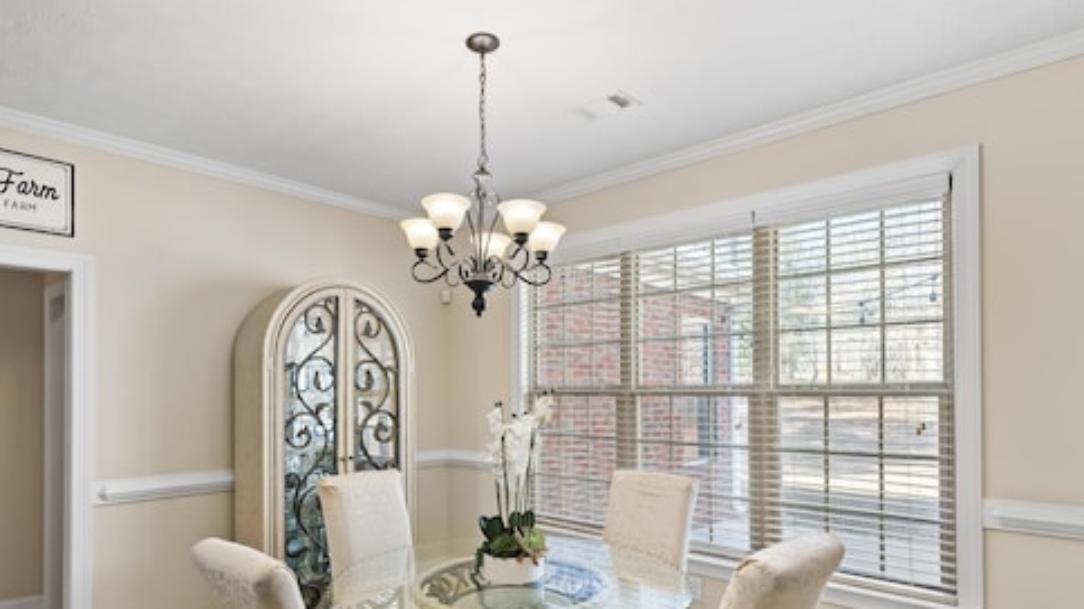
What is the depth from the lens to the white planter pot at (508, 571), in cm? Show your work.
Edge pixels: (478, 570), (544, 573)
Actual size across the view: about 23.6 cm
Apparent size = sqrt((544 - 478)^2 + (573 - 570)^2) = 66 px
Focal length: about 680 px
Distance = focal length * actual size / apparent size = 680 * 23.6 / 66 = 243.2 cm
